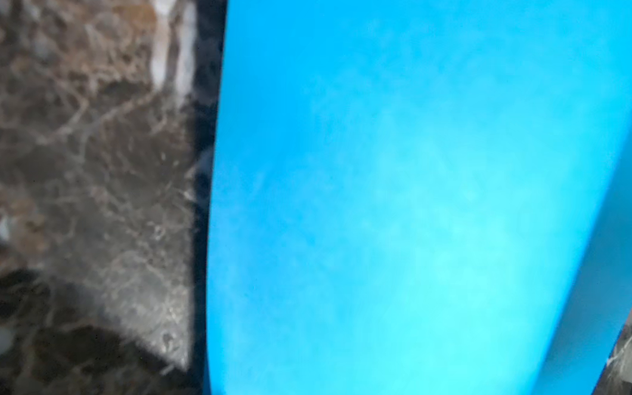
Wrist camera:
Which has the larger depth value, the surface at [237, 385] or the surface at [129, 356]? The surface at [237, 385]
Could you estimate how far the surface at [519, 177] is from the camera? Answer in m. ~0.089 meters
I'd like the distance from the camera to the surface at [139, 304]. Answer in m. ~0.073 meters
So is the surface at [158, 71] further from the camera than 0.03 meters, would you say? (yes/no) Yes
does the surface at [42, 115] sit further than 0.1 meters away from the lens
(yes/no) No
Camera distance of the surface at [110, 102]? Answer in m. ~0.063 meters
